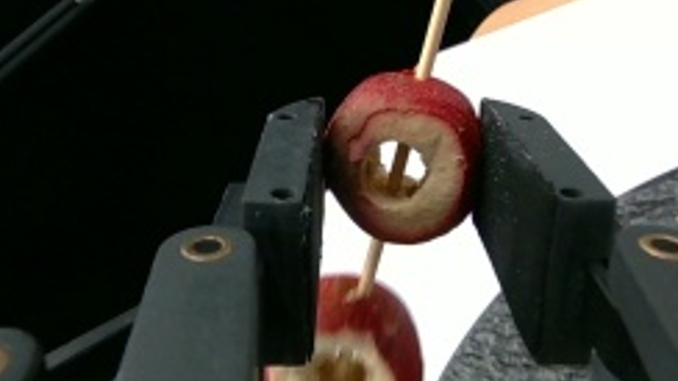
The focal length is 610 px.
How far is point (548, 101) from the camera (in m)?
0.371
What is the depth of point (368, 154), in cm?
10.7
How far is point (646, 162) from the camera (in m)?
0.263
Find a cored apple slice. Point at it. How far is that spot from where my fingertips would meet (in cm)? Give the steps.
Where the fingertips would meet: pixel (402, 148), depth ≈ 11.2 cm
Cored apple slice: pixel (407, 109), depth ≈ 10.3 cm
Ahead = object depth - fingertip depth = 10.3 - 11.2 = -0.9 cm
Right of the fingertips ≈ 0.0 cm
Down from the fingertips ≈ -0.7 cm
Total distance = √(ahead² + right² + down²) = √((-0.9)² + 0.0² + (-0.7)²) = 1.1 cm
